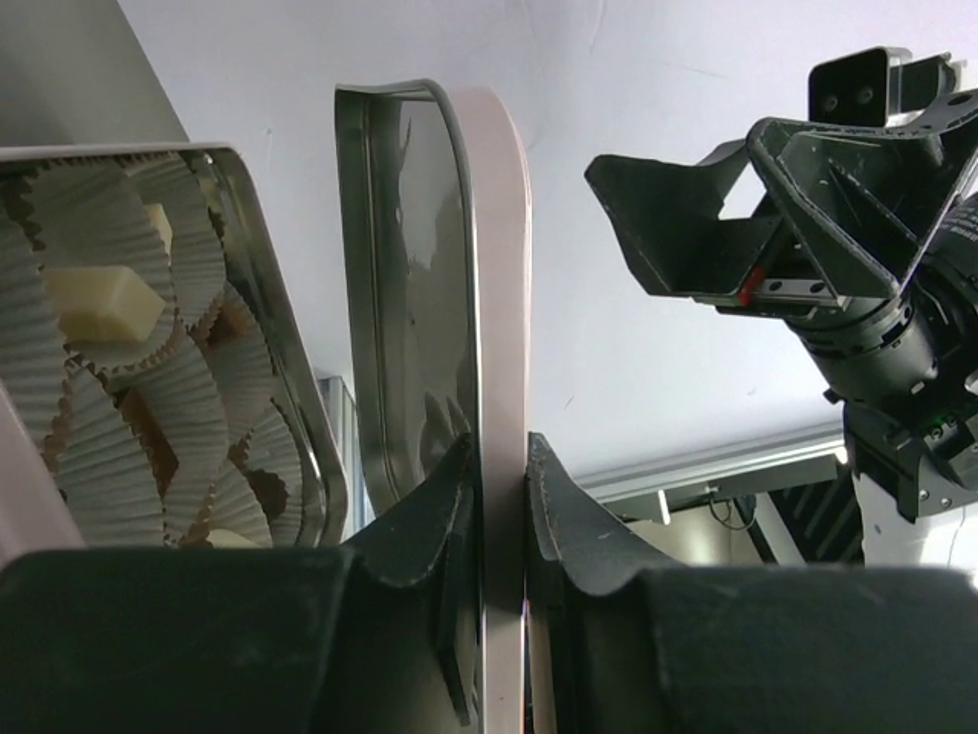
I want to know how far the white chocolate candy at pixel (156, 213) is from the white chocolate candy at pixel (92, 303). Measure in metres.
That's roughly 0.064 meters.
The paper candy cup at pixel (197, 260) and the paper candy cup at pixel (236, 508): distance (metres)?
That's roughly 0.102 meters.
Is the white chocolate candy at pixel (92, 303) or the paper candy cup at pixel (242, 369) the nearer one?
The white chocolate candy is closer.
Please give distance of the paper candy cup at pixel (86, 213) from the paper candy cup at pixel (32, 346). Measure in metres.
It's about 0.045 meters.
